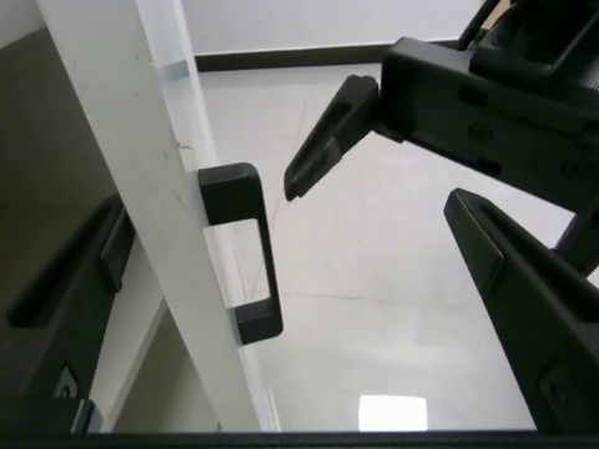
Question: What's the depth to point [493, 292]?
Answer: The camera is 0.108 m from point [493, 292].

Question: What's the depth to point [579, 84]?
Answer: The camera is 0.171 m from point [579, 84].

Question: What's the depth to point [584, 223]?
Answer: The camera is 0.151 m from point [584, 223].

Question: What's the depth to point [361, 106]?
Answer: The camera is 0.190 m from point [361, 106].

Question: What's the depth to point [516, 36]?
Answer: The camera is 0.167 m from point [516, 36].

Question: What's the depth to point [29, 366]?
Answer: The camera is 0.065 m from point [29, 366].

